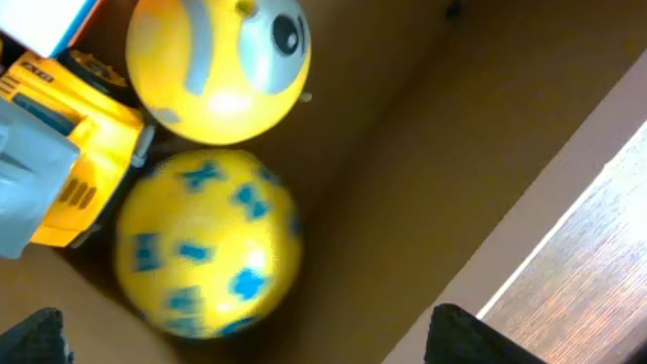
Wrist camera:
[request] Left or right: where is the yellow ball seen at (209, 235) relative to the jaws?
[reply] left
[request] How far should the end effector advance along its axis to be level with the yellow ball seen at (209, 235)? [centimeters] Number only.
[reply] 5.4
